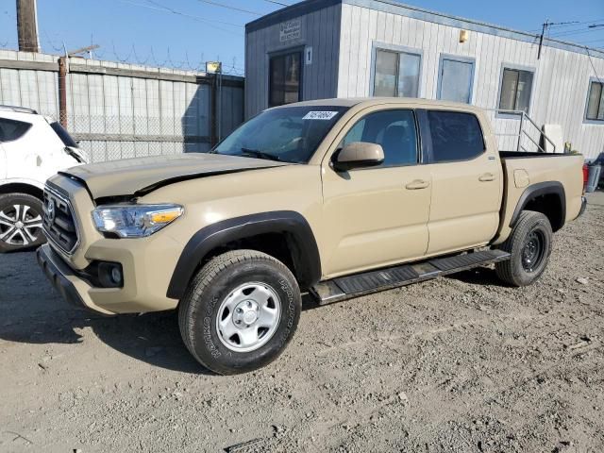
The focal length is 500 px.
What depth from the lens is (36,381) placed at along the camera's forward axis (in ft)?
10.5

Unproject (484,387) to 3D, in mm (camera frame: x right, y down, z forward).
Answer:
(1191, 1050, 3277)

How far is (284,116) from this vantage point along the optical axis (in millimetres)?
4375

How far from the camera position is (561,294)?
5.18m

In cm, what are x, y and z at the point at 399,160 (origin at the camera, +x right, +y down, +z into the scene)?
(80, -54, 413)

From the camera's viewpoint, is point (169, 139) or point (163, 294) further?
point (169, 139)

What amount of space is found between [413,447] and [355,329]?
4.91 feet

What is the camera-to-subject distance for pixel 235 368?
10.8ft

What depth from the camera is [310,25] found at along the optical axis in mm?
10453

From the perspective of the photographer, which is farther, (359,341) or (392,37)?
(392,37)

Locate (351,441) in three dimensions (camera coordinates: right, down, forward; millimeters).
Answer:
(266, 1153, 2697)

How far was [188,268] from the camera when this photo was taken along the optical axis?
3041 mm

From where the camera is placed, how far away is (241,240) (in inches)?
141

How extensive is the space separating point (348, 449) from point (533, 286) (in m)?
3.64

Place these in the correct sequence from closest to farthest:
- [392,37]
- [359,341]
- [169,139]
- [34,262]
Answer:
[359,341], [34,262], [392,37], [169,139]

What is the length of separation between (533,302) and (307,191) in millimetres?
2835

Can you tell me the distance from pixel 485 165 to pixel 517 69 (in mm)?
9697

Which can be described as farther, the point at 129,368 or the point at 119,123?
the point at 119,123

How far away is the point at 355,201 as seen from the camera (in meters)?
3.72

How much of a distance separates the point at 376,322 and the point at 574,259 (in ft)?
12.5

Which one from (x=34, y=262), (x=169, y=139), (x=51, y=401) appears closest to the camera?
(x=51, y=401)

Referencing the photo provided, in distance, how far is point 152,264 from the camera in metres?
2.93

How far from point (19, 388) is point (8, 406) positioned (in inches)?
8.1
